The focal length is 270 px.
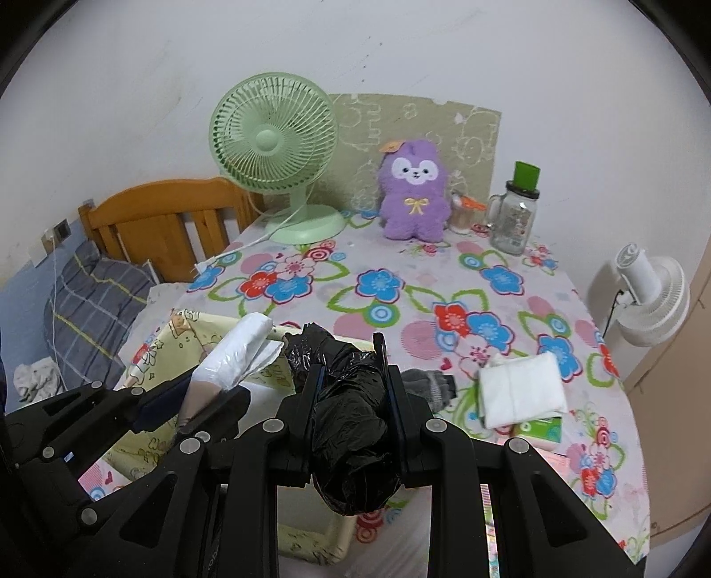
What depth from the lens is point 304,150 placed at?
1.226 ft

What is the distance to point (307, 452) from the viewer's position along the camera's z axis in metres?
0.072

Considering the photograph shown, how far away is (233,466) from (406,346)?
28.3 centimetres

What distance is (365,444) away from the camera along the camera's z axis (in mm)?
78

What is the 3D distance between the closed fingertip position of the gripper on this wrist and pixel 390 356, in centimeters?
19.1

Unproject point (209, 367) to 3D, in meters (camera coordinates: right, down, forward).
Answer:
(-0.080, 0.035, 0.135)

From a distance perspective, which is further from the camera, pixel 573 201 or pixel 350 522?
pixel 573 201

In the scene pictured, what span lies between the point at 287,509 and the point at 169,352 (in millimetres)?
176

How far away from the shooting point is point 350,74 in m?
0.432

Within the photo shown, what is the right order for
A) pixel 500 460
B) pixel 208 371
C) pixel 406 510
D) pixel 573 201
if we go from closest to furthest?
pixel 500 460 < pixel 208 371 < pixel 406 510 < pixel 573 201

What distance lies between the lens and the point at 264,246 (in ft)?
1.700

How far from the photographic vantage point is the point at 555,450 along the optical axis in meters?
0.201

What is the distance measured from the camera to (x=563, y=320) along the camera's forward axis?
1.138 ft

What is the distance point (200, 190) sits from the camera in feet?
2.019

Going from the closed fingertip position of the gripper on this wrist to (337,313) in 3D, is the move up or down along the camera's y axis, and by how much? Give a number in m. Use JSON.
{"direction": "up", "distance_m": 0.024}

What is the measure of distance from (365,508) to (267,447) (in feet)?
0.148

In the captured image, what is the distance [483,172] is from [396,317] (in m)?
0.437

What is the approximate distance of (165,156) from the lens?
0.580 m

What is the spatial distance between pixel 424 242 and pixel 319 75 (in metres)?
0.441

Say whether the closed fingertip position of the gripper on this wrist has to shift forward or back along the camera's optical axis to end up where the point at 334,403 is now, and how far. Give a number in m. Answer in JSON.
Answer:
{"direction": "back", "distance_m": 0.036}

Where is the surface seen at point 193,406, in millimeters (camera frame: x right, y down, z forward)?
(-80, 51, 113)

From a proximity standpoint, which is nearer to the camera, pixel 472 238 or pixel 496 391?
pixel 496 391

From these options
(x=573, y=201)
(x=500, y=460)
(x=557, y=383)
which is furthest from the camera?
(x=573, y=201)

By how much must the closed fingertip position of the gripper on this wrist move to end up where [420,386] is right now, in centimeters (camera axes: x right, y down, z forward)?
(6.2, 4.0, 11.5)

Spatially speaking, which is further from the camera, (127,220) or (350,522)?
(127,220)

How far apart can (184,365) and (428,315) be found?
0.998 feet

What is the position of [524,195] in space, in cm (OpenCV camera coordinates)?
(32.0, -20.4, 41.1)
